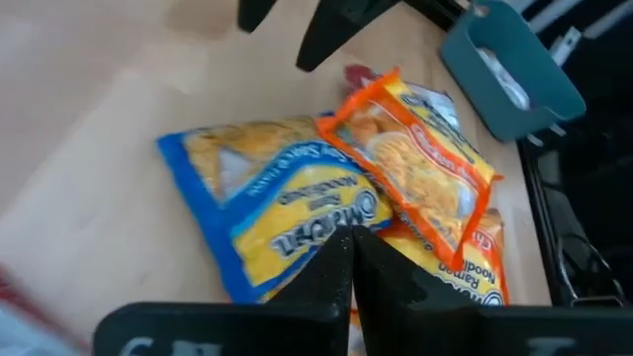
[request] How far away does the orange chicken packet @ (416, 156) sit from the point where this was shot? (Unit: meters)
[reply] 0.241 m
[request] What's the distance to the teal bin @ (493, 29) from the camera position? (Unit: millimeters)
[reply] 502 mm
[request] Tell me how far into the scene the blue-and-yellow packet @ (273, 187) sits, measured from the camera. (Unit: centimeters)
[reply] 19.7 cm
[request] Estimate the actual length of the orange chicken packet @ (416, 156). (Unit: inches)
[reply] 5.5 in
